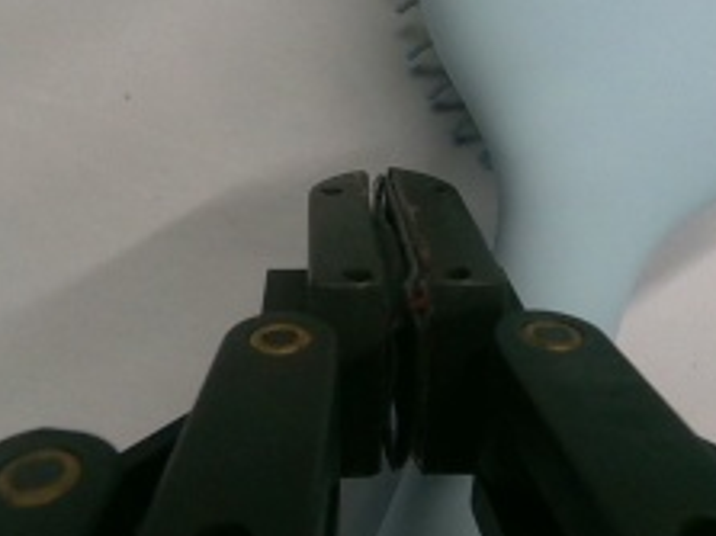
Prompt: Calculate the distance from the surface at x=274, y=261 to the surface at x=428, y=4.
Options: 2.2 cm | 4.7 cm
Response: 4.7 cm

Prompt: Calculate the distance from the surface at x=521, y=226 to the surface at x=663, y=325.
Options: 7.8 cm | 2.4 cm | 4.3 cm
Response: 4.3 cm

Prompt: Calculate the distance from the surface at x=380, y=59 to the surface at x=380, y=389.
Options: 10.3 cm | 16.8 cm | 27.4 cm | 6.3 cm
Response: 6.3 cm

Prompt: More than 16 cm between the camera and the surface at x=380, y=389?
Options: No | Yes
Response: No

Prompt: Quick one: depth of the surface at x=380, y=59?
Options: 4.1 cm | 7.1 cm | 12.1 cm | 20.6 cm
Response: 12.1 cm

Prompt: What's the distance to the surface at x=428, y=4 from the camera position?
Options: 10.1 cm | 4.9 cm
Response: 10.1 cm

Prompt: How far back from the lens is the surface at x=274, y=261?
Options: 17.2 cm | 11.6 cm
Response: 11.6 cm

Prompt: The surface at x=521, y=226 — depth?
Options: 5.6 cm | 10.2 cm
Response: 10.2 cm

